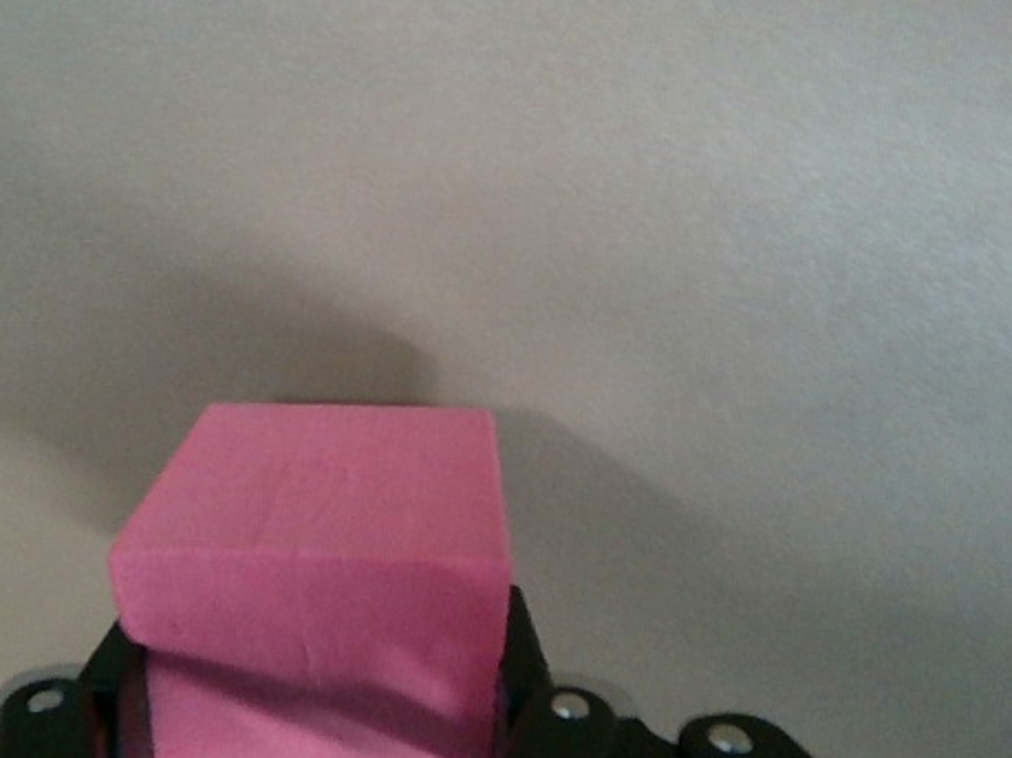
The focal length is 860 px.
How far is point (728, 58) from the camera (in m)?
0.17
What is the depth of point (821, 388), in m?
0.19
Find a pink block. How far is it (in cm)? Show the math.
Location: (311, 562)
Edge pixels: (124, 626), (503, 626)
Size in the image = 503 - 124 = 379 px
Actual size: about 5.8 cm
Distance = focal length * actual size / size in the image = 860 * 5.8 / 379 = 13.2 cm
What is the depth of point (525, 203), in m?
0.18
